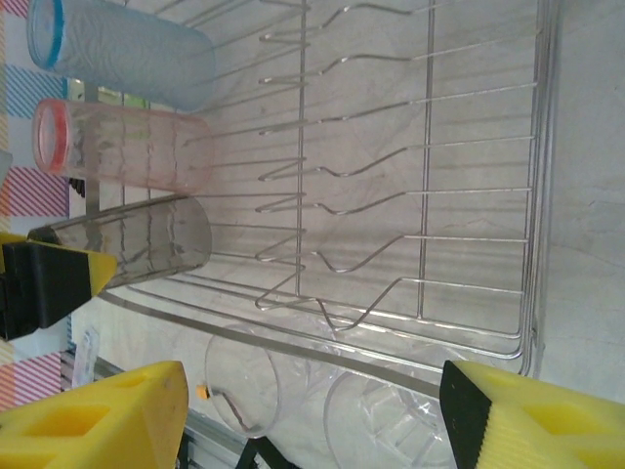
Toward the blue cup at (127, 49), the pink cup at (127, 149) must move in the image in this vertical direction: up.
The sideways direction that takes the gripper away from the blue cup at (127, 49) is right.
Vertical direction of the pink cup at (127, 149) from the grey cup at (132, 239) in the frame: up
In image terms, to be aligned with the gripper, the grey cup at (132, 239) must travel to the right.
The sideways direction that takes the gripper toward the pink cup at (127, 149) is left.
